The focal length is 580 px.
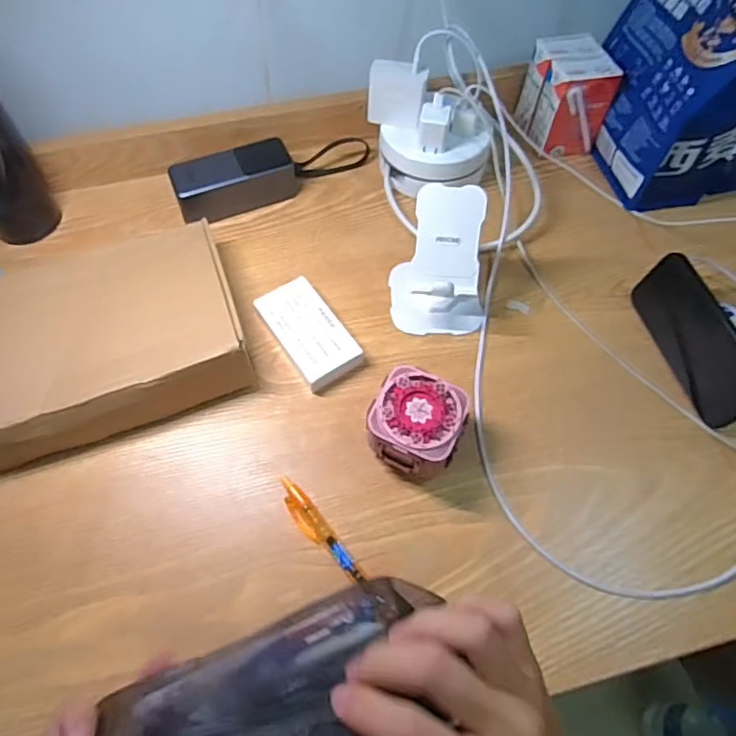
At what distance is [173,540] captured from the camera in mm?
459

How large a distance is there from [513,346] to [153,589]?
36.4cm

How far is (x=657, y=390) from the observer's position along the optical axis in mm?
527

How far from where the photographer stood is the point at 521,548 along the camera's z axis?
0.47m

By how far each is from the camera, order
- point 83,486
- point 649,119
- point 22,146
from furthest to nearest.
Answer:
point 649,119 → point 22,146 → point 83,486

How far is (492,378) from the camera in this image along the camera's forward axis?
1.764ft

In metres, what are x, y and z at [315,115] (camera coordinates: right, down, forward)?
(-0.062, -0.294, 0.638)

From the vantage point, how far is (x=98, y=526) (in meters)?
0.46

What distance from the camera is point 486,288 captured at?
58.2cm

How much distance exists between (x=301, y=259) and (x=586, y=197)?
321 mm

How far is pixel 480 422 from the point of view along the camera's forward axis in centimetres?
51.1

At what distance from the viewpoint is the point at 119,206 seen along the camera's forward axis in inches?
24.32

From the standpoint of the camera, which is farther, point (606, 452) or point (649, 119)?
point (649, 119)

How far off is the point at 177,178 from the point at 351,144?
20.4 cm

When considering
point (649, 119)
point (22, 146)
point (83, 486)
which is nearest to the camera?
point (83, 486)

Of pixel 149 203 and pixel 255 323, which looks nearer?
pixel 255 323

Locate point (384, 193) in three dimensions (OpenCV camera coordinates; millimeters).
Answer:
(17, -201, 637)

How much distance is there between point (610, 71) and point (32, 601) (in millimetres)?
715

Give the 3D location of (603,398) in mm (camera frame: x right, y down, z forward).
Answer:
(204, 21, 529)

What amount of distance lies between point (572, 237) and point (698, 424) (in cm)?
21.9

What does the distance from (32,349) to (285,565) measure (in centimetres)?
27.6

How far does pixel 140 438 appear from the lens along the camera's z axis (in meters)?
0.50
